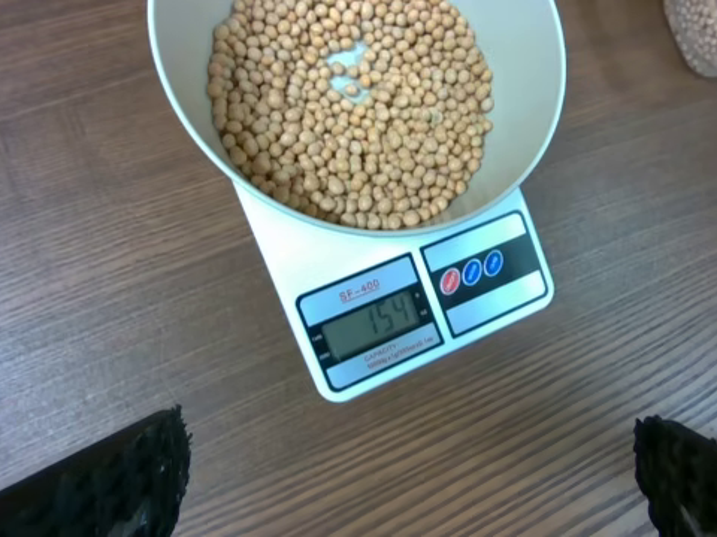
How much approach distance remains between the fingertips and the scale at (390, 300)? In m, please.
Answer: Around 0.160m.
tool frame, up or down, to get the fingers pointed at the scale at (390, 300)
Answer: Down.
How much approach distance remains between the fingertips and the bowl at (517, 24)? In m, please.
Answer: Around 0.190m.
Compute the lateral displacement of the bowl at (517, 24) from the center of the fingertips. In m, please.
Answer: Right: 0.045m.
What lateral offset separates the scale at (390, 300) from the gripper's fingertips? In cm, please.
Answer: Left: 1.8cm.
